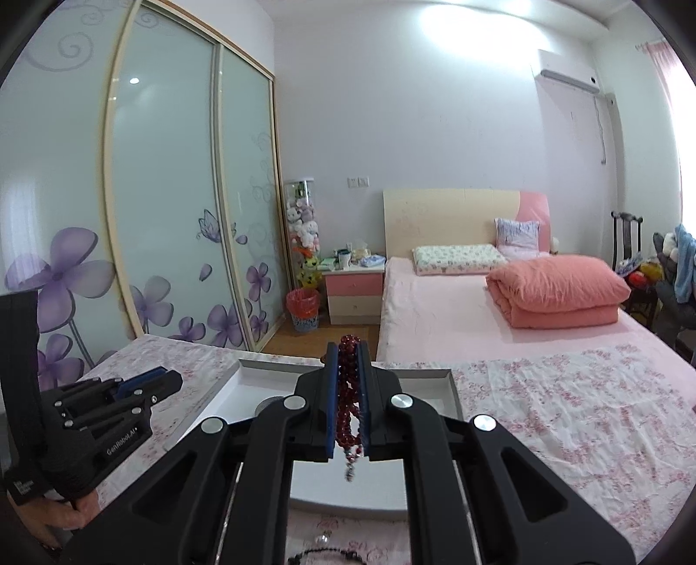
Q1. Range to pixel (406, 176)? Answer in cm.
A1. From the look of it, pixel (406, 176) is 203 cm from the camera.

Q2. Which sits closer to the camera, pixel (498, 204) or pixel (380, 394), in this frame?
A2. Weighing pixel (498, 204) against pixel (380, 394) for camera distance, the nearer is pixel (380, 394).

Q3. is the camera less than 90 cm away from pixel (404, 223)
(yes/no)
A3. No.

